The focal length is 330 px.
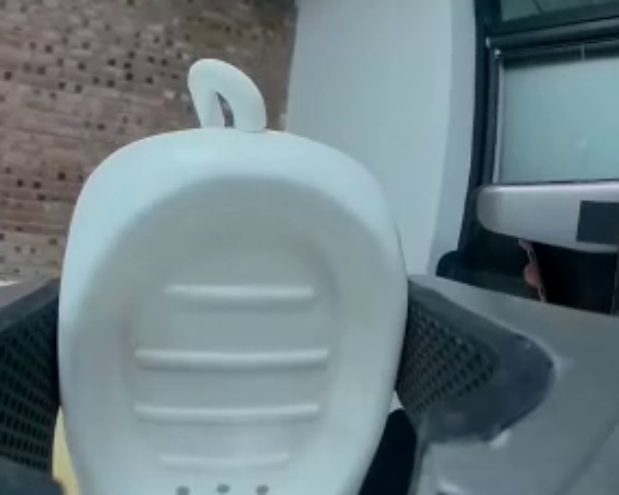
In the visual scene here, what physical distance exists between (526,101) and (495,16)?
468mm

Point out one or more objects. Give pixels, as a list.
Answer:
- soap dish (227,356)

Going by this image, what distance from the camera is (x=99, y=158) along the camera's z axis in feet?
4.454

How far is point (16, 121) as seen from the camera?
1038 mm

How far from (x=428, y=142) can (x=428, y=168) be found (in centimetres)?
10.5

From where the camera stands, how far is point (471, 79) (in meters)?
1.278

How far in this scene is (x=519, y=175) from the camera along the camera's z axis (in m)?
1.370

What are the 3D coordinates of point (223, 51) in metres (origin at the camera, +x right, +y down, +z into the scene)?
(-0.455, -1.085, 1.568)

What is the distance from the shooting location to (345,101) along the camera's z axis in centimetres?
159.9

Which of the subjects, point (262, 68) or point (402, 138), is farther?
point (262, 68)

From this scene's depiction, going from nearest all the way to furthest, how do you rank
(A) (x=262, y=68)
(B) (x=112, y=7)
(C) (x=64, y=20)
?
(C) (x=64, y=20) → (B) (x=112, y=7) → (A) (x=262, y=68)

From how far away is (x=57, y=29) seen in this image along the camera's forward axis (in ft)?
3.231

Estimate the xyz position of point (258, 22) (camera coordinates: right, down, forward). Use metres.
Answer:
(-0.258, -1.324, 1.639)

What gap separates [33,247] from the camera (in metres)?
1.304

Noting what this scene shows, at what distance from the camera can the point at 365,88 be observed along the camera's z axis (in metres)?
1.495

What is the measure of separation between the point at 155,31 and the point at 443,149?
148.4cm

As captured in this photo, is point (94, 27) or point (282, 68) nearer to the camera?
point (94, 27)

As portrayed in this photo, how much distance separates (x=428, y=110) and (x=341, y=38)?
69.6 centimetres
